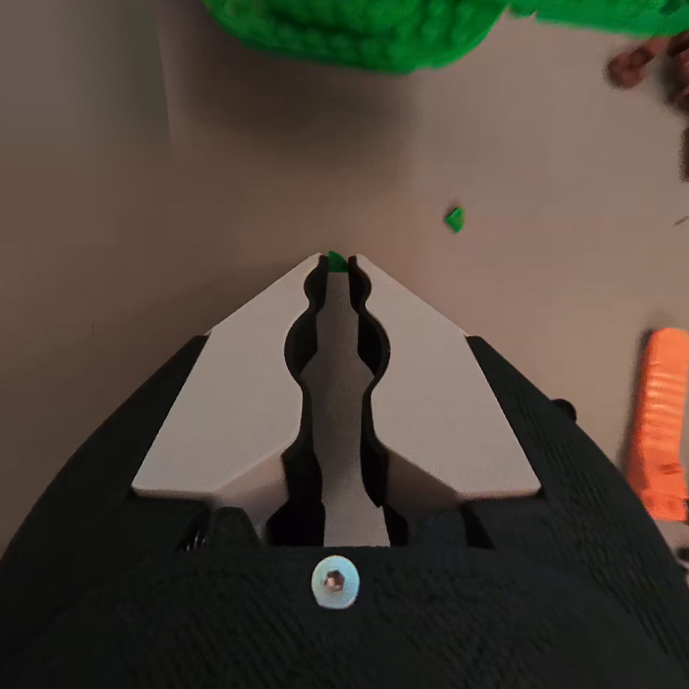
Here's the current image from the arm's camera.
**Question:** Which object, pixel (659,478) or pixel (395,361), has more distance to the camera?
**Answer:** Pixel (659,478), it's more distant.

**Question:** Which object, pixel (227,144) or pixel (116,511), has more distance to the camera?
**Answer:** Pixel (227,144), it's more distant.

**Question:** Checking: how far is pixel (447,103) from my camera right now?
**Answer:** 16.8 cm.

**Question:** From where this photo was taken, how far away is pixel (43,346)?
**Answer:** Pixel (43,346) sits about 15.7 cm away.

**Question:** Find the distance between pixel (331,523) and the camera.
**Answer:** Pixel (331,523) sits about 16.6 cm away.

